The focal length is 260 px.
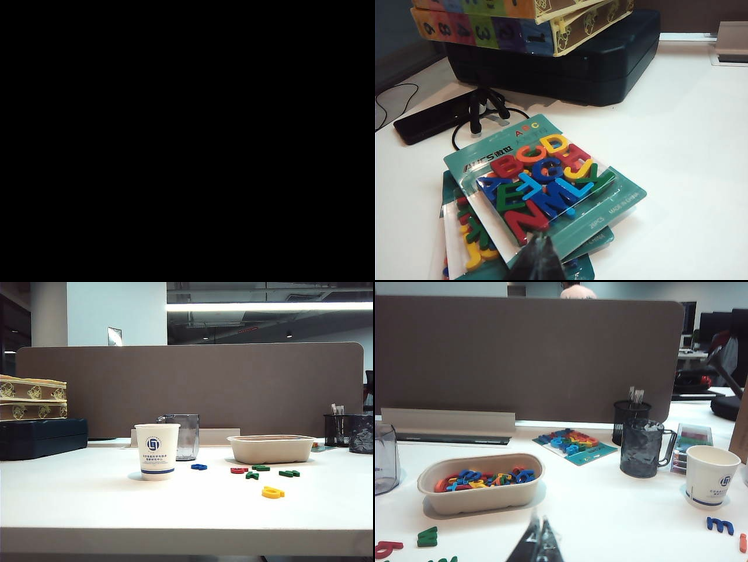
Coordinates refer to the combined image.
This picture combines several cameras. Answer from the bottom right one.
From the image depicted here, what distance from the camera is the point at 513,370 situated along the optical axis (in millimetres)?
708

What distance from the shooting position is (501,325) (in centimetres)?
67.0

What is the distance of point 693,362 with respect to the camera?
3.608 m

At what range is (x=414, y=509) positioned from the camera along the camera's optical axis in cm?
40.6

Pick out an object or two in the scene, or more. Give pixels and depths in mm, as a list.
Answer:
- paper cup [710,477]: 397 mm

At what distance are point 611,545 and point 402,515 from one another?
1.000 feet

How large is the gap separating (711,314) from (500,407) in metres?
3.726

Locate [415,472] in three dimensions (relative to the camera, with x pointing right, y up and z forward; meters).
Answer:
(-0.286, -0.098, 0.512)

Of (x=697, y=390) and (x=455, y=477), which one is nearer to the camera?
(x=455, y=477)

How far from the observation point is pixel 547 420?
29.80 inches

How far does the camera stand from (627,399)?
0.720 metres

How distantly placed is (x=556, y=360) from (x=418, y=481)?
1.429 feet

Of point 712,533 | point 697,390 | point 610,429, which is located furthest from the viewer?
point 697,390

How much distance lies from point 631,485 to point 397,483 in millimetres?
416

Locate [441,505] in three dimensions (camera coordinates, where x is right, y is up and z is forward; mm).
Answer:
(-175, -120, 377)

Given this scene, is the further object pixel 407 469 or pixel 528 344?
pixel 528 344

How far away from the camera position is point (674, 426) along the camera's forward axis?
80.5 centimetres

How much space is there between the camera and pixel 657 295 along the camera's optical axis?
364.1cm
